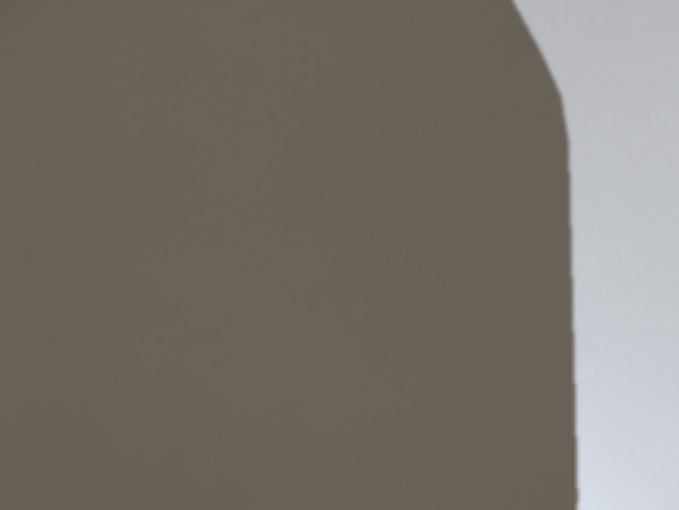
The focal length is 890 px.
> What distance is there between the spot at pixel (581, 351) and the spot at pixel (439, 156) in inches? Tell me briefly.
Approximately 1.2 inches.
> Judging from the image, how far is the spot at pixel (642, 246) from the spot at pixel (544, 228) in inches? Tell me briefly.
approx 0.5 inches
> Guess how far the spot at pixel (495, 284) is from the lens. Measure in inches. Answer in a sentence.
The spot at pixel (495, 284) sits about 4.6 inches away.
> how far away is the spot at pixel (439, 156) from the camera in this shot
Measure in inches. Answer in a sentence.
It's 4.6 inches away.
